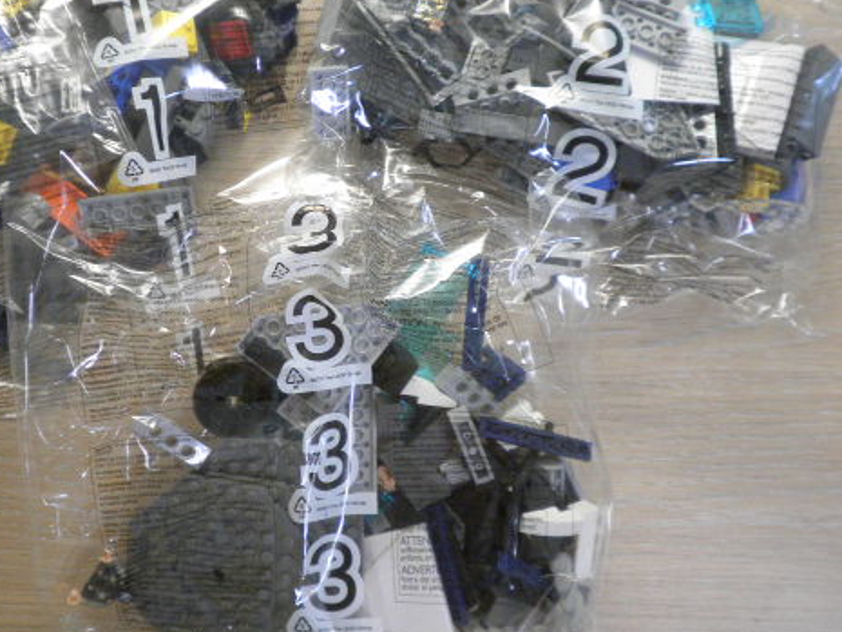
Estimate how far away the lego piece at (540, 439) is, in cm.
43.4
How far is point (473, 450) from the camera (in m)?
0.43
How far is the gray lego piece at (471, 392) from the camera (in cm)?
43.4
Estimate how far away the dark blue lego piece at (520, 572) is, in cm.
43.3
